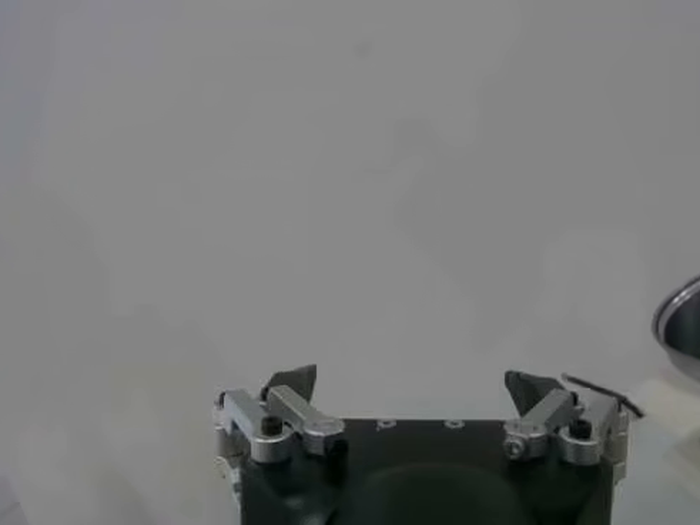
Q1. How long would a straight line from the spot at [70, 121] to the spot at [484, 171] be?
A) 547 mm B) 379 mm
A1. A

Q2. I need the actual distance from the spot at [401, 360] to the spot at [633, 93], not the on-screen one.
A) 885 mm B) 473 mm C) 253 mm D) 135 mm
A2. B

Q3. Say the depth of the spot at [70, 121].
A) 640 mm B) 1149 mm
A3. A

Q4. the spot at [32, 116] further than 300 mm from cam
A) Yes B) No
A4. A

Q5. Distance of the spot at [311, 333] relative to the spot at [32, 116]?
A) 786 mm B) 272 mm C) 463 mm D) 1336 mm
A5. C

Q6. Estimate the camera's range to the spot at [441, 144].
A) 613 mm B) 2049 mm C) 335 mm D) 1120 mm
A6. A

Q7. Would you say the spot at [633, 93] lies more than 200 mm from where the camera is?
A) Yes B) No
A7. A

